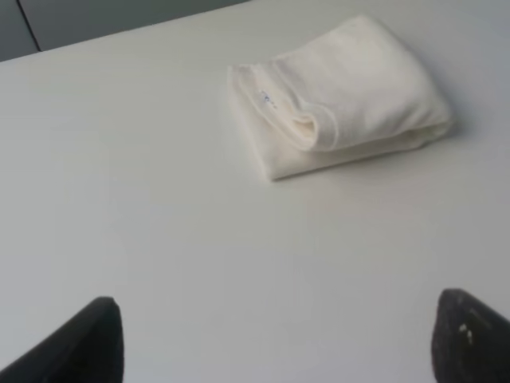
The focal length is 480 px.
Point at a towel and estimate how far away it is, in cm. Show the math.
Pixel: (339, 96)
Edges: (250, 137), (423, 67)
Apparent size = √((423 - 250)² + (137 - 67)²) = 187 px
Actual size ≈ 18.8 cm
Depth = focal length × actual size / apparent size = 480 × 18.8 / 187 = 48.3 cm
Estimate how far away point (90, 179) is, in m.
0.481
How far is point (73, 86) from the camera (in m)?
0.565
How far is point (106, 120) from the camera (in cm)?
53.0
